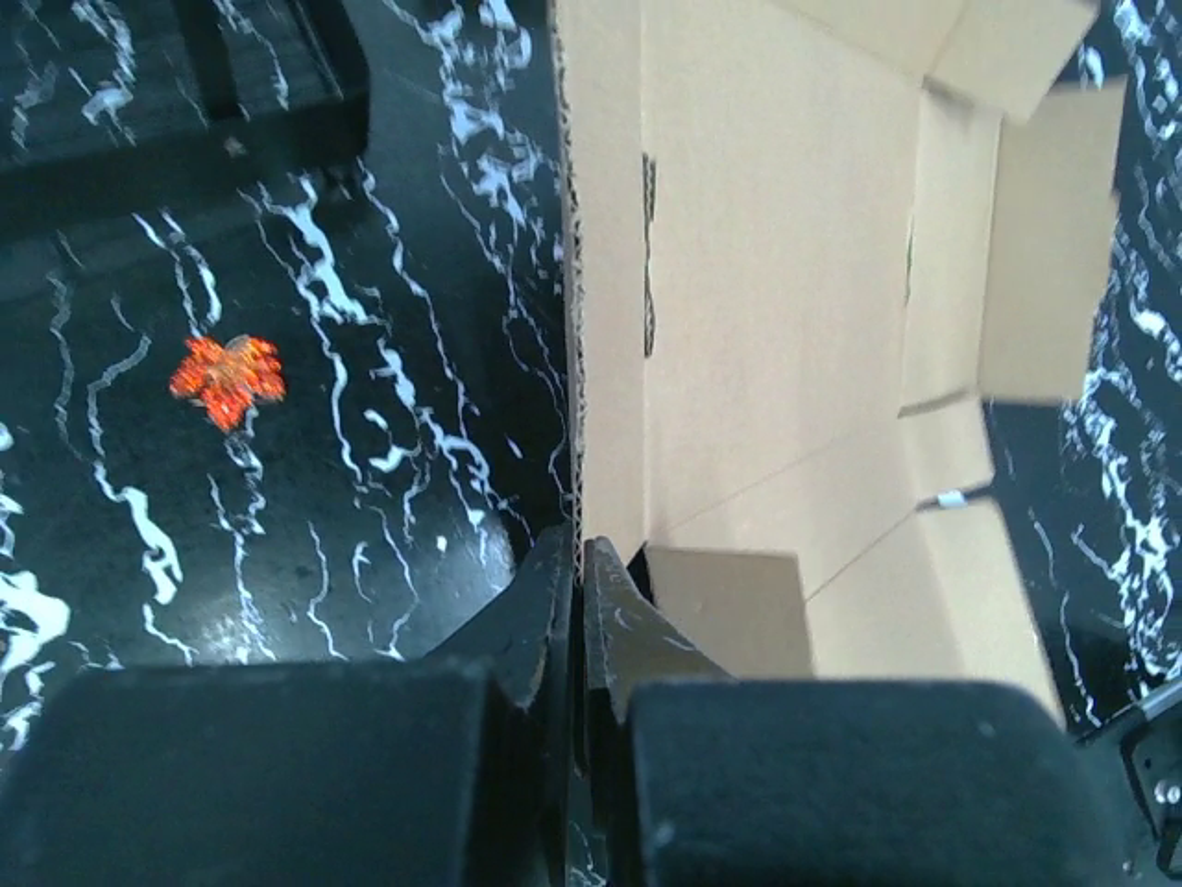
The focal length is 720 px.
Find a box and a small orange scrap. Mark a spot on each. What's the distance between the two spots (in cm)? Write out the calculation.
Box: at (839, 211), depth ≈ 33.5 cm
Small orange scrap: at (224, 379), depth ≈ 32.7 cm
Gap across the image ≈ 29.4 cm
Depth gap = 33.5 - 32.7 = 0.8 cm
Total distance = √(gap across the image² + depth gap²) = √(29.4² + 0.8²) = 29.4 cm
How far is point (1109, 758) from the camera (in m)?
0.459
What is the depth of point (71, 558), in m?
0.306
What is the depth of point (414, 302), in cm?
35.8
